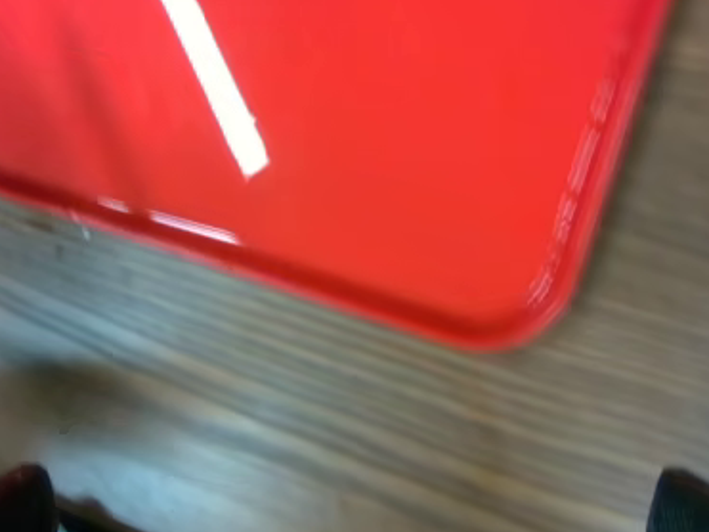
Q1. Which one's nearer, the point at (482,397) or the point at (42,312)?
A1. The point at (482,397).

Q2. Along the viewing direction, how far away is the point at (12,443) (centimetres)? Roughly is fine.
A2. 41 centimeters.

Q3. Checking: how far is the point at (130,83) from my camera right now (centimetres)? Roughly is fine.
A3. 37 centimeters.

